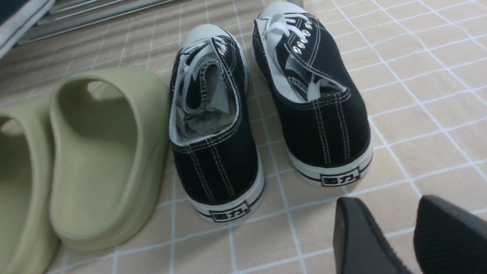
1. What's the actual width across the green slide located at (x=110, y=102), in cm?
9.9 centimeters, roughly.
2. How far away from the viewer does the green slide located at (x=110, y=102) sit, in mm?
428 millimeters from the camera.
